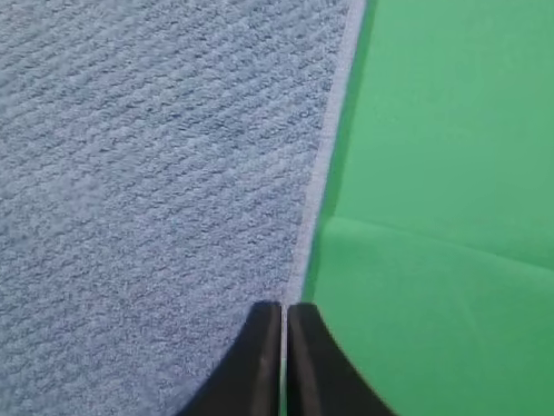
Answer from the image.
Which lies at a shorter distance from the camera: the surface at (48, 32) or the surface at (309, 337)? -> The surface at (309, 337)
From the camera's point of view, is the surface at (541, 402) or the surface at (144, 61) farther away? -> The surface at (144, 61)
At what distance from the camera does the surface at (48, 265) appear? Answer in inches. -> 9.9 in
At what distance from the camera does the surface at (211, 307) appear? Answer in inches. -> 9.8 in
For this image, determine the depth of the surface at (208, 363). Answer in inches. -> 9.7 in
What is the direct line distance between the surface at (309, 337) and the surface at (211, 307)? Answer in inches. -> 6.1 in
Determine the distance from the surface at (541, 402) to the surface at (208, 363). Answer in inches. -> 5.5 in
